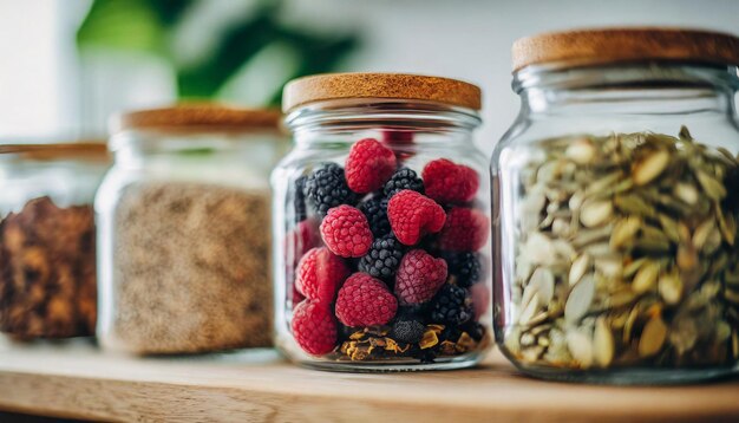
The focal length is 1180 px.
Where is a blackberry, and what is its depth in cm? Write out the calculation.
Location: (328, 188)
Endpoints: (319, 168), (335, 206)
Size in the image = √((335 - 319)² + (206 - 168)²) = 41 px
True size ≈ 1.5 cm
Depth = focal length × true size / size in the image = 1180 × 1.5 / 41 = 43.2 cm
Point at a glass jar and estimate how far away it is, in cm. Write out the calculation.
Location: (383, 225)
Endpoints: (380, 73), (385, 369)
Size in the image = √((385 - 380)² + (369 - 73)²) = 296 px
True size ≈ 11.1 cm
Depth = focal length × true size / size in the image = 1180 × 11.1 / 296 = 44.2 cm
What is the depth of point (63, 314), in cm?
56.5
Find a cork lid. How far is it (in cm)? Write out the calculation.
Location: (379, 90)
Endpoints: (285, 88), (478, 90)
Size in the image = √((478 - 285)² + (90 - 88)²) = 193 px
True size ≈ 7.5 cm
Depth = focal length × true size / size in the image = 1180 × 7.5 / 193 = 45.9 cm
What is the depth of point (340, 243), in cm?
43.2
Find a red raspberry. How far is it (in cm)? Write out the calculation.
Location: (365, 301)
Endpoints: (337, 298), (397, 306)
Size in the image = √((397 - 337)² + (306 - 298)²) = 61 px
True size ≈ 2.2 cm
Depth = focal length × true size / size in the image = 1180 × 2.2 / 61 = 42.6 cm
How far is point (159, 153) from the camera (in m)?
0.54
